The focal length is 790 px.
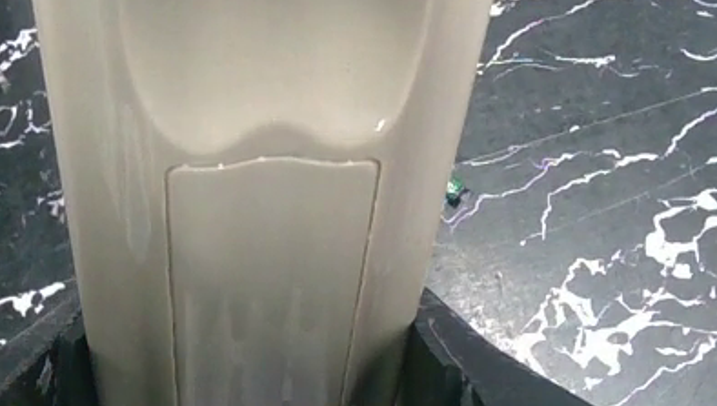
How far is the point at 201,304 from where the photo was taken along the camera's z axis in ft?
0.321

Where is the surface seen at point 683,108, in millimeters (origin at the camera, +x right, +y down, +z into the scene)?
(149, -44, 375)

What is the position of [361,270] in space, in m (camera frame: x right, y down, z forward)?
(0.000, 0.008, 0.099)

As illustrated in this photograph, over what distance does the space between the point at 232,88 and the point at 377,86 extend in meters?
0.015

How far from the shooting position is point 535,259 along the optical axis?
0.365m

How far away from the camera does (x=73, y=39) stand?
7.5cm

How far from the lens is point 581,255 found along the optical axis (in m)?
0.364

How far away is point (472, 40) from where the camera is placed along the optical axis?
0.085 metres

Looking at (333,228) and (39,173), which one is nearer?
(333,228)

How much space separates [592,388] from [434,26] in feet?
1.000

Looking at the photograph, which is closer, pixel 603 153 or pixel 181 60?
pixel 181 60

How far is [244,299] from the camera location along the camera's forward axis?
98 mm

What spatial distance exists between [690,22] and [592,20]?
0.147ft

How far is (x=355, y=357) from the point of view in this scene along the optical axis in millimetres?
111

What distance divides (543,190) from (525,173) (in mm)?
11

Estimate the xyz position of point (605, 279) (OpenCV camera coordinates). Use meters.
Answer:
(0.109, 0.034, 0.361)

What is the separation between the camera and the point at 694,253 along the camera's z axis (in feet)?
1.188

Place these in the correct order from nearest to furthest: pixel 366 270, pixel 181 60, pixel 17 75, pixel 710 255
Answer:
pixel 181 60 < pixel 366 270 < pixel 710 255 < pixel 17 75

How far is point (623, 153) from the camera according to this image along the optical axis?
14.65 inches

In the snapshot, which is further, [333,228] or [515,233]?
[515,233]

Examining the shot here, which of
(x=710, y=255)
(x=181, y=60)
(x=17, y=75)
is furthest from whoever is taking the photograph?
(x=17, y=75)

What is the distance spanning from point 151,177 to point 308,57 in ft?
0.072
